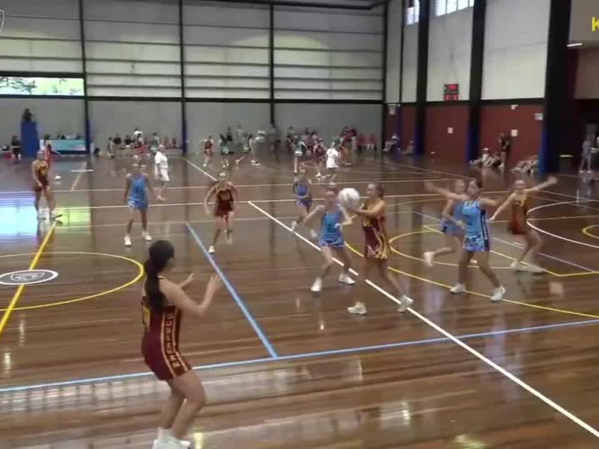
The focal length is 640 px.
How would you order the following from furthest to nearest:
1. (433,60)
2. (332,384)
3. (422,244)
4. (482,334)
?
(433,60)
(422,244)
(482,334)
(332,384)

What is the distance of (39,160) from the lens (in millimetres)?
16814

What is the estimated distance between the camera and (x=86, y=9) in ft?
135

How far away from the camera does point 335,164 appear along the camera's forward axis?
2710cm

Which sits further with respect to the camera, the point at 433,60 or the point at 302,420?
the point at 433,60

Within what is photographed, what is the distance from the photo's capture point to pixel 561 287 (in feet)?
35.6

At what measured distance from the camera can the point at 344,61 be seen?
46.1 m

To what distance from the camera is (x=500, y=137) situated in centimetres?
3431

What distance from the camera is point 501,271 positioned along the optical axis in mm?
11987

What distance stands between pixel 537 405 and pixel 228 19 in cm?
4102

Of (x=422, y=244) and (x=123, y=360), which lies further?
(x=422, y=244)

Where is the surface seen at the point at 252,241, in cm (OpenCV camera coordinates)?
(-109, 38, 1481)

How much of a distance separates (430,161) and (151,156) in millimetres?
16496

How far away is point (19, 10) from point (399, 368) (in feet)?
131

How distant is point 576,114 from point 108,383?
31487mm

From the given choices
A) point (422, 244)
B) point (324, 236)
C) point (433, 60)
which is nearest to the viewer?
point (324, 236)

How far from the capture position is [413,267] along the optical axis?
12.4 m

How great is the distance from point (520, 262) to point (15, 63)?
37.3m

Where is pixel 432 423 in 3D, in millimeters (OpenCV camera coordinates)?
(1298, 1935, 6159)

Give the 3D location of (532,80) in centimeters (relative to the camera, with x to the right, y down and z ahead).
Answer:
(1152, -711, 3112)

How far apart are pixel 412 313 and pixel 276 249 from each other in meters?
4.97

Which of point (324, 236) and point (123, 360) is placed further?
point (324, 236)

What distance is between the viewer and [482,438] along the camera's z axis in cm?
585
